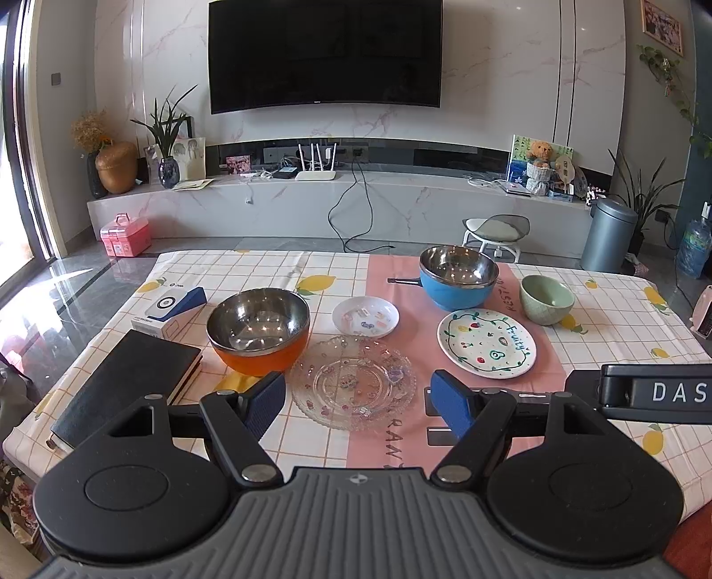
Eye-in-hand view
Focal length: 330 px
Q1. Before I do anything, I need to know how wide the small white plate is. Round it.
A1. approx. 0.10m

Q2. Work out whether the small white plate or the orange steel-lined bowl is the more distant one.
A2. the small white plate

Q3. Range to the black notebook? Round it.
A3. approx. 0.33m

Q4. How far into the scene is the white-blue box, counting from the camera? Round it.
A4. approx. 0.44m

